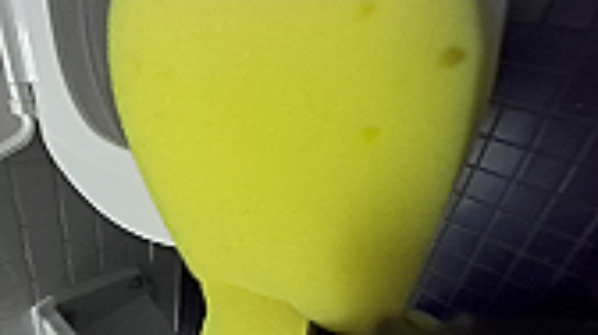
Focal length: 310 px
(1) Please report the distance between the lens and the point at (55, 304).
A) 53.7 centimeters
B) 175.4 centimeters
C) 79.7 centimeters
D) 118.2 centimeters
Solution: C)
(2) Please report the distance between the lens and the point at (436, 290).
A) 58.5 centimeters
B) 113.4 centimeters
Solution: A)
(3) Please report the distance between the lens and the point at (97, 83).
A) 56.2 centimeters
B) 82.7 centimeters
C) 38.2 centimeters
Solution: C)
